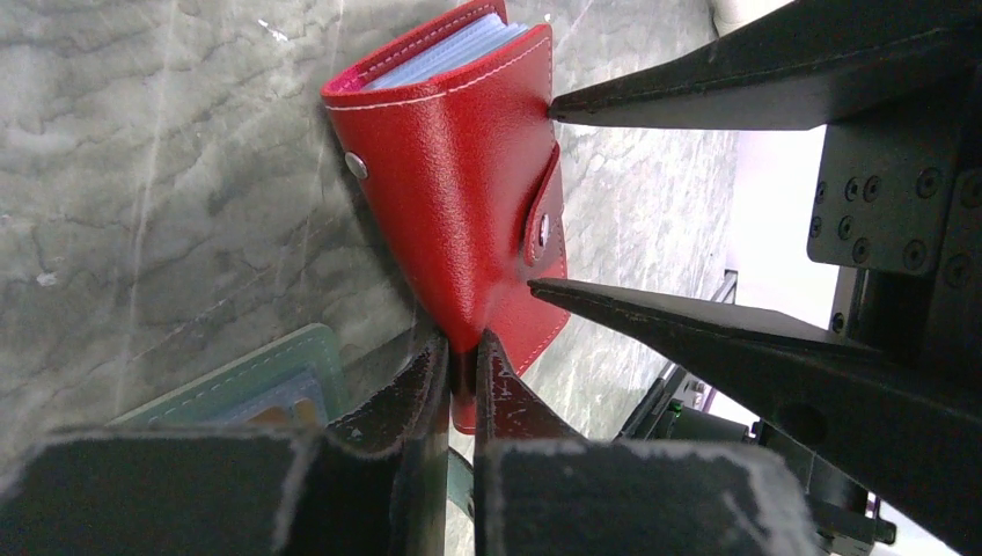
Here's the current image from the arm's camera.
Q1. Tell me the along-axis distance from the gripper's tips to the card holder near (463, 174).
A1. 10mm.

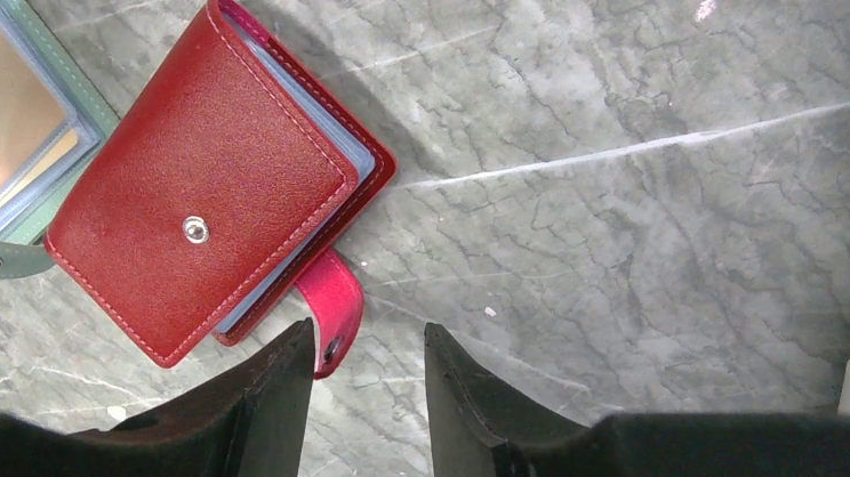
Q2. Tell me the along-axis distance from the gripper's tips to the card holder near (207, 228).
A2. 27mm.

